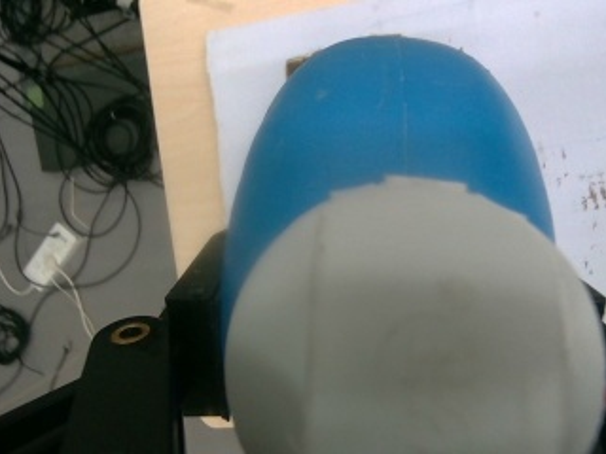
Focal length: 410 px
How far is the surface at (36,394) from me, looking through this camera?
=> 1389 millimeters
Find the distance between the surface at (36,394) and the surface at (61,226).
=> 570 millimeters
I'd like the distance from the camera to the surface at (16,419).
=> 74 millimeters
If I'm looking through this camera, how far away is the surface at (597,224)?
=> 439 millimeters
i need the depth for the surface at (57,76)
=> 1338 millimeters
